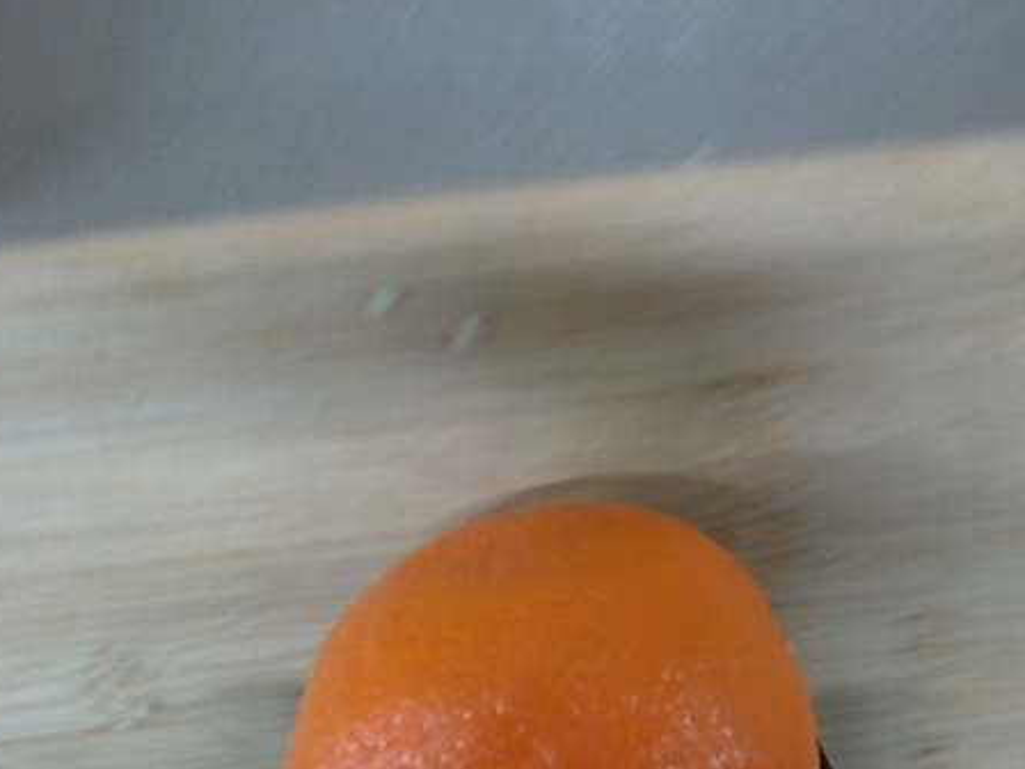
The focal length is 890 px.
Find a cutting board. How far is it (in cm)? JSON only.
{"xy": [175, 438], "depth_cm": 15.0}
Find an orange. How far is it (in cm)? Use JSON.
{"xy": [550, 765], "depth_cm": 10.0}
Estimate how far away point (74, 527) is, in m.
0.15
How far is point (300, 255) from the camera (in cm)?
14.3
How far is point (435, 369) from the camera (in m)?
0.15
